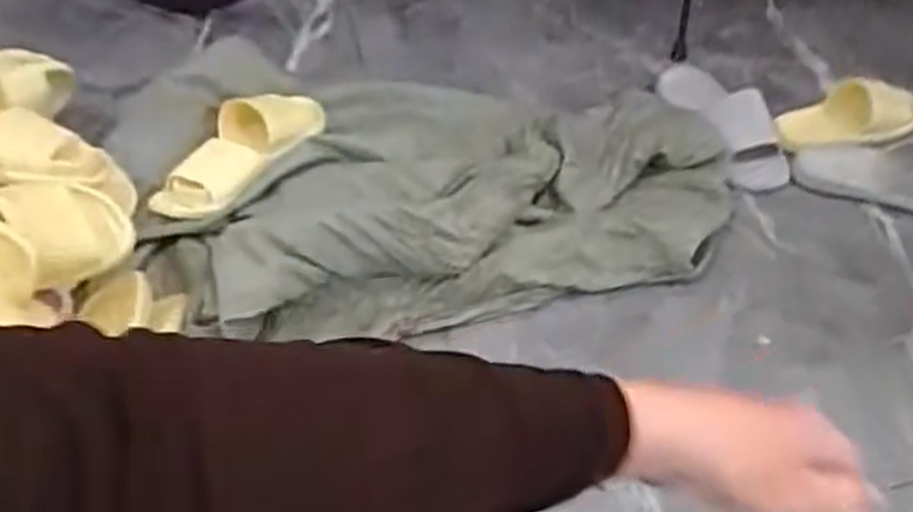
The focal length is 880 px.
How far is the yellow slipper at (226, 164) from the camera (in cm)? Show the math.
Opposite edges: (152, 212), (301, 95)
Real size parallel to the image plane ≈ 23.8 cm
Size in the image = sqrt((301 - 152)^2 + (212 - 95)^2) = 189 px
Distance from the camera = focal length * real size / size in the image = 880 * 23.8 / 189 = 110.8 cm
